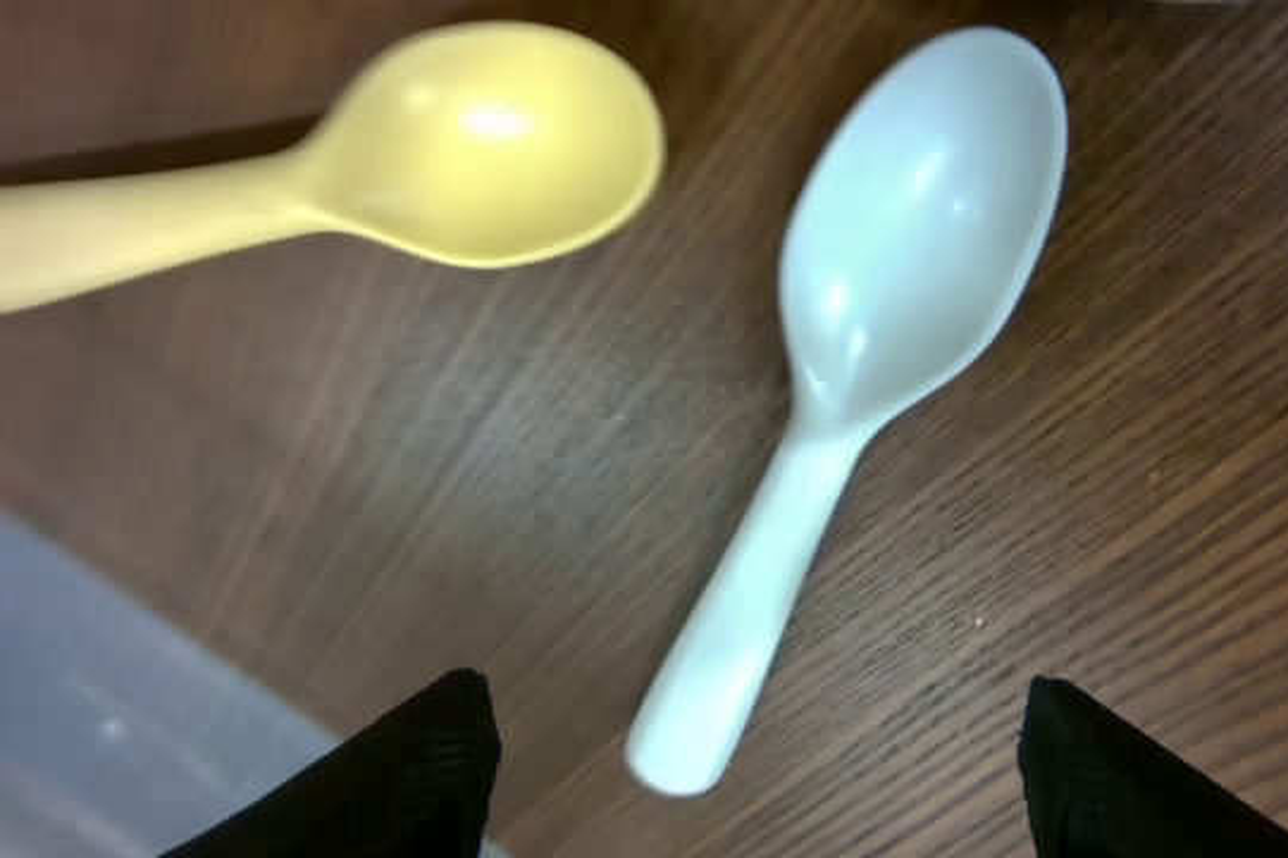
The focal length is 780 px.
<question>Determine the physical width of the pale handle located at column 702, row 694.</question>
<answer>0.017m</answer>
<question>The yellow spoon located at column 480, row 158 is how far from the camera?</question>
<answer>0.111m</answer>
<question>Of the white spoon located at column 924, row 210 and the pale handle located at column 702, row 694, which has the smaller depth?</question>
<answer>The white spoon</answer>
